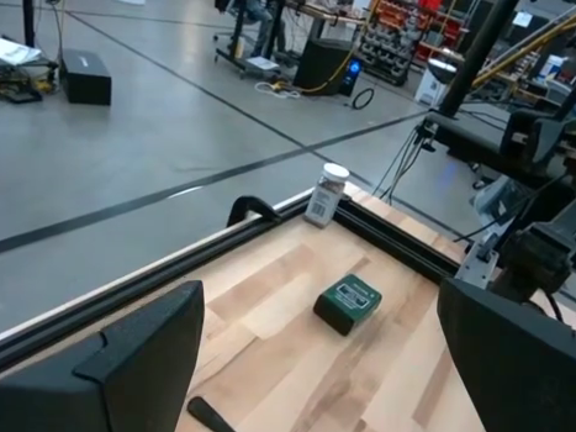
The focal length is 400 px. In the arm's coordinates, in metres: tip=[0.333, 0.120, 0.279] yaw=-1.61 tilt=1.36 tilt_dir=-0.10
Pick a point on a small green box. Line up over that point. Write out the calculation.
Small green box: pixel (347, 304)
Where the gripper would land: below the image
Offset right in the image ≈ 0.145 m
Offset up in the image ≈ 0.302 m
Image right, in the arm's axes = (cos(yaw), sin(yaw)) = (cos(-1.61), sin(-1.61)) = (-0.039, -0.999)
Image up, in the arm's axes = (-sin(yaw), cos(yaw)) = (0.999, -0.039)
Move = offset right × image right + offset up × image up = 0.145 × (-0.039, -0.999) + 0.302 × (0.999, -0.039) = (0.296, -0.157) m
Target = tip + move = (0.333, 0.120) + (0.296, -0.157) = (0.629, -0.037) m
Distance to move = √(0.296² + (-0.157)²) = 0.335 m
Lined up already (within 0.02 m)? 0.335 ≥ 0.02, so no
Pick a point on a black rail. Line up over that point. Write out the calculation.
Black rail: pixel (123, 296)
Where the gripper would land: below the image
Offset right in the image ≈ -0.122 m
Offset up in the image ≈ 0.253 m
Image right, in the arm's axes = (cos(yaw), sin(yaw)) = (cos(-1.61), sin(-1.61)) = (-0.039, -0.999)
Image up, in the arm's axes = (-sin(yaw), cos(yaw)) = (0.999, -0.039)
Move = offset right × image right + offset up × image up = -0.122 × (-0.039, -0.999) + 0.253 × (0.999, -0.039) = (0.258, 0.112) m
Target = tip + move = (0.333, 0.120) + (0.258, 0.112) = (0.591, 0.232) m
Distance to move = √(0.258² + 0.112²) = 0.281 m
Lined up already (within 0.02 m)? 0.281 ≥ 0.02, so no
